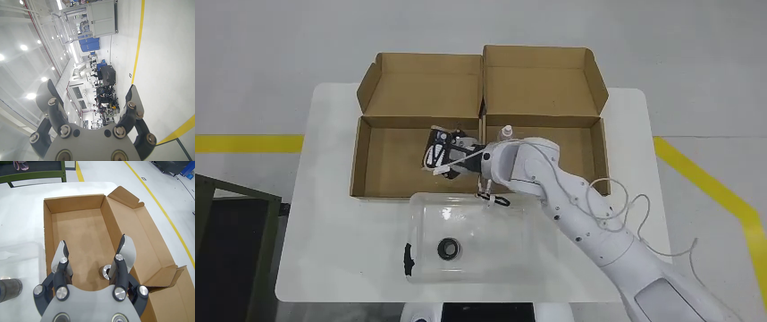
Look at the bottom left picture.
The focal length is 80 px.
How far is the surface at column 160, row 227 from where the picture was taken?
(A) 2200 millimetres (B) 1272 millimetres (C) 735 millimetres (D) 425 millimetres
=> B
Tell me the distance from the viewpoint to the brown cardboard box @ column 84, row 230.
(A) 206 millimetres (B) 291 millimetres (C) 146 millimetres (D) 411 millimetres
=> B
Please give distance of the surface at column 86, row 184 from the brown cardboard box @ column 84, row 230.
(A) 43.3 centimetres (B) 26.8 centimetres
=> B
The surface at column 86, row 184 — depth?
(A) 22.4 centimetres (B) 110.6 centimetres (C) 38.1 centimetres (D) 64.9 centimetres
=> C
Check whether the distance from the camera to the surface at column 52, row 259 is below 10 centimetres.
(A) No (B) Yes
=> A
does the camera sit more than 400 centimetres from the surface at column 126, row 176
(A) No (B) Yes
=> A
